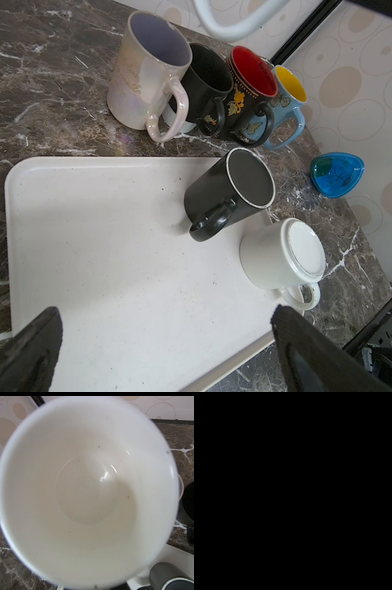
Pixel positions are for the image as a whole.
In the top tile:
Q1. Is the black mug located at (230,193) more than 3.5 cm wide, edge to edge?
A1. Yes.

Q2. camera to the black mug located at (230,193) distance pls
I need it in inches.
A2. 10.1 in.

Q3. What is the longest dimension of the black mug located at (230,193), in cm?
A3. 12.4 cm.

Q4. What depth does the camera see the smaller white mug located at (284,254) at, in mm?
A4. 276 mm.

